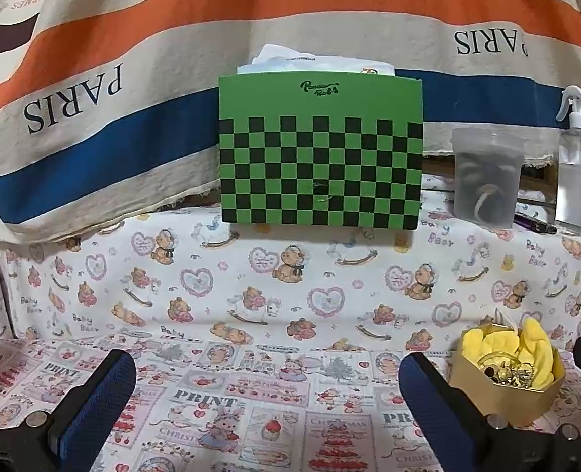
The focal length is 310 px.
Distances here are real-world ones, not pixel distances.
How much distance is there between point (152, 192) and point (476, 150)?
35.2 cm

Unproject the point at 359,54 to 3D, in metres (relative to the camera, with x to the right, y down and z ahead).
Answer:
(0.087, -0.221, 0.325)

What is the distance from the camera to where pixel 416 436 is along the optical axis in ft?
0.618

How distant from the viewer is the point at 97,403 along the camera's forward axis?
0.067m

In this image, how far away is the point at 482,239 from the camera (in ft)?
0.908

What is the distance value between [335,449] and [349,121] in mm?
252

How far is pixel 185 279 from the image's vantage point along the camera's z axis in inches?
12.16

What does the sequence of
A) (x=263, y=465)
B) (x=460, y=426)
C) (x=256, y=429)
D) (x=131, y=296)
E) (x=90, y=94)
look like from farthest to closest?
(x=131, y=296), (x=90, y=94), (x=256, y=429), (x=263, y=465), (x=460, y=426)

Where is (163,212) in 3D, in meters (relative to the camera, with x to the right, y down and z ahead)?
(-0.136, -0.027, 0.317)

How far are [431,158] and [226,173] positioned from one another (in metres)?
0.275

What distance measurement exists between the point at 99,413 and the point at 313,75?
0.258m

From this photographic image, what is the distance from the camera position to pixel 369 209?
25.8cm

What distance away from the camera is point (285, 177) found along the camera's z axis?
258 mm

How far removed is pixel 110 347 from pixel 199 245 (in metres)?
0.164

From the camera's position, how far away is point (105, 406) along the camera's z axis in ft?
0.232

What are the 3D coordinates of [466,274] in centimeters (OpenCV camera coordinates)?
(18.4, 3.6, 28.6)

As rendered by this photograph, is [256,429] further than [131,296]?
No

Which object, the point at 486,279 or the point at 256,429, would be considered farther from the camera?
the point at 486,279

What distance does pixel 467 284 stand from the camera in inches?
11.33

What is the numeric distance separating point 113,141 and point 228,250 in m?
0.167

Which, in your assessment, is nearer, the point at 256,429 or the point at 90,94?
the point at 256,429

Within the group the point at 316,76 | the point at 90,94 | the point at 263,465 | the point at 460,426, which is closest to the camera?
the point at 460,426

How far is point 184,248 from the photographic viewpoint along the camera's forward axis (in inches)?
11.90
